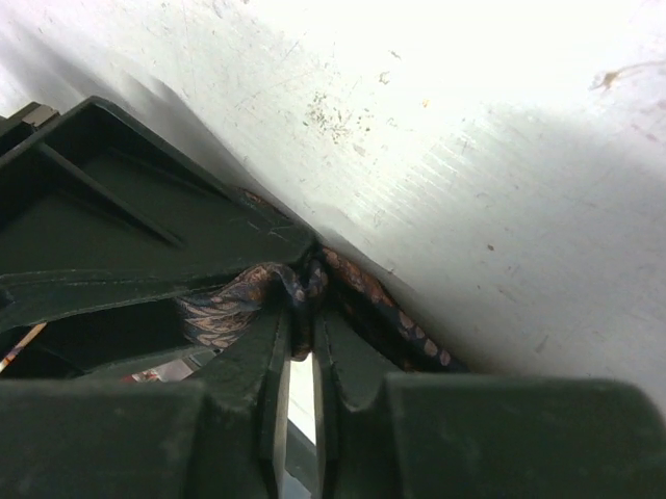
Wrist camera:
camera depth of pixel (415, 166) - 9.2 centimetres.
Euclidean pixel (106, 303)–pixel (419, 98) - 9.2 centimetres.
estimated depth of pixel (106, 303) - 11.6 centimetres.
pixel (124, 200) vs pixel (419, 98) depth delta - 5.1 centimetres.
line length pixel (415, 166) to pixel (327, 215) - 3.8 centimetres.
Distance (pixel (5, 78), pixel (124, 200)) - 23.7 centimetres.
